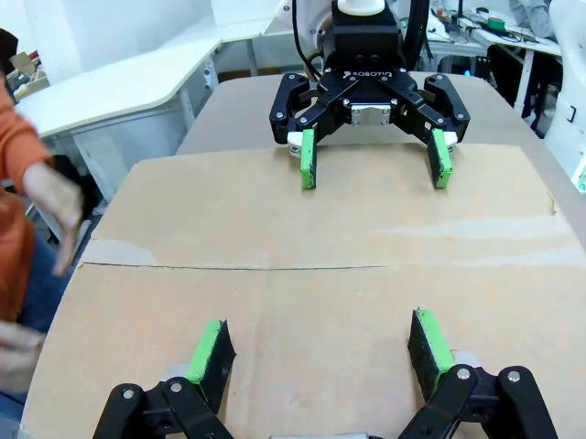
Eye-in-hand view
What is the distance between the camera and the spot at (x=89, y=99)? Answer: It's about 31.9 in away.
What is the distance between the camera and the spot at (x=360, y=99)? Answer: It's about 9.4 in away.
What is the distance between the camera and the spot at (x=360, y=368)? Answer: It's about 5.0 in away.
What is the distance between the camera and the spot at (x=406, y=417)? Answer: It's about 4.3 in away.
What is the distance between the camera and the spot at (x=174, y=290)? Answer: It's about 6.5 in away.
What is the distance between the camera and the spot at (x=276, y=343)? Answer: It's about 5.5 in away.
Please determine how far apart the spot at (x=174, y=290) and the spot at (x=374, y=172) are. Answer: It's about 6.2 in.
